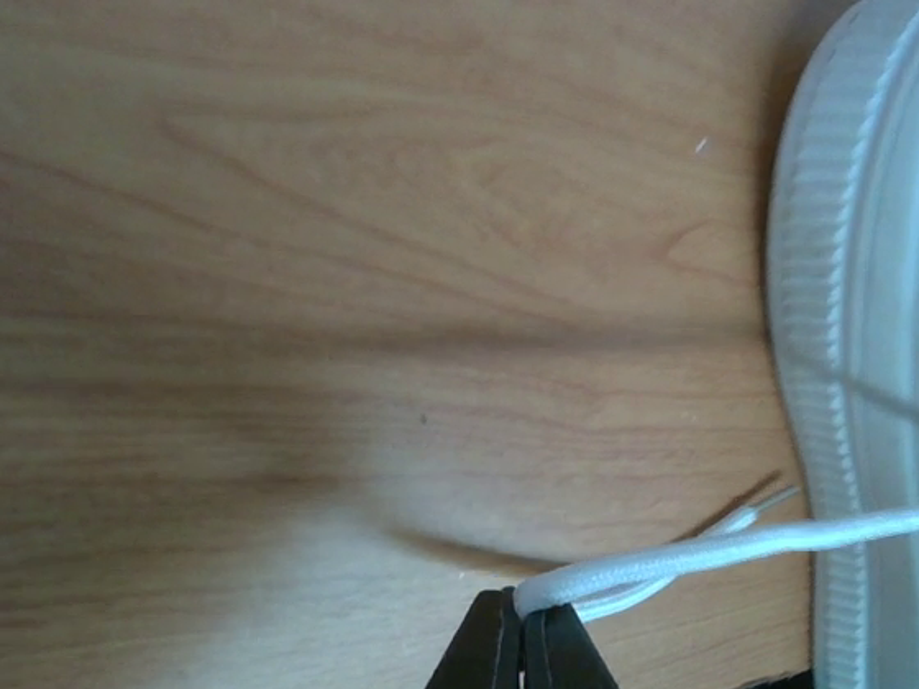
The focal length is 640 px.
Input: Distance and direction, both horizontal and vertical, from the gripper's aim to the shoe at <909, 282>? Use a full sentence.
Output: For a straight-on approach to the shoe at <909, 282>, shift the end effector 9.0 centimetres to the right and 3.3 centimetres up.
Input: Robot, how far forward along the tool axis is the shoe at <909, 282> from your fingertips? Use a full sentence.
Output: The gripper's remaining advance to be level with the shoe at <909, 282> is 7.4 centimetres.
